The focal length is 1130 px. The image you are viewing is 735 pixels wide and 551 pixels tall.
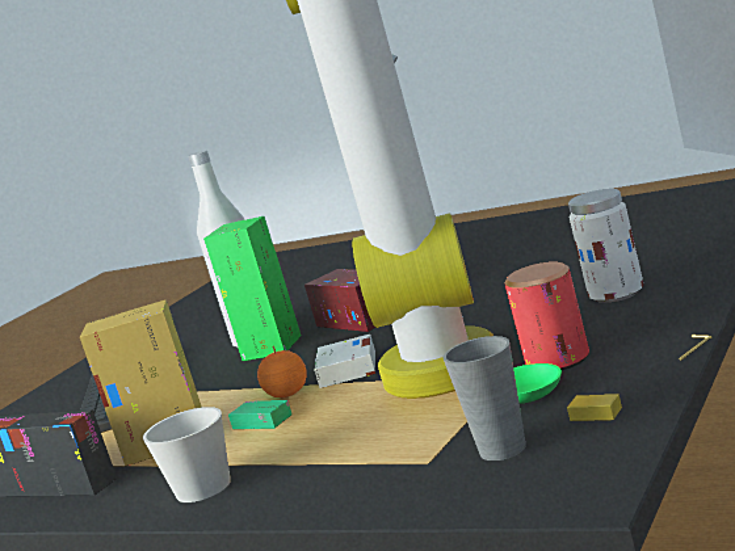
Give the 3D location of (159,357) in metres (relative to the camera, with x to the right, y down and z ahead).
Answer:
(-0.247, 0.097, 1.335)

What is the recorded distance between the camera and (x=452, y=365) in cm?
107.1

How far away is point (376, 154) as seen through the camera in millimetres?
1250

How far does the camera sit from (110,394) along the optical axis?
1338 millimetres

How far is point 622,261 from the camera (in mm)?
1431

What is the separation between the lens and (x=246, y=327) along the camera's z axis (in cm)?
163.5

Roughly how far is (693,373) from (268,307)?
25.98 inches

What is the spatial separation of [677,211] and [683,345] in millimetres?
588

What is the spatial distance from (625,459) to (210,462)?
1.428 feet

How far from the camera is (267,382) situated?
141.7 cm

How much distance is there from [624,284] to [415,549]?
1.854 feet

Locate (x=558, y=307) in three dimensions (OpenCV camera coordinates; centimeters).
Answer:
(21.2, 3.6, 125.1)

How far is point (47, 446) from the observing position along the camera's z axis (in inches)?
51.46

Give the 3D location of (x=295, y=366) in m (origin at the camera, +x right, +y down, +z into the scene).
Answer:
(-0.090, 0.115, 1.420)

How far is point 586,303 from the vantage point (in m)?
1.474

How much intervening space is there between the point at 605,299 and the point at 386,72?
0.436 meters

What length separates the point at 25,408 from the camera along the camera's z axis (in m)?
1.732

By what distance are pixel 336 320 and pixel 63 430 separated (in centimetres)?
50.3
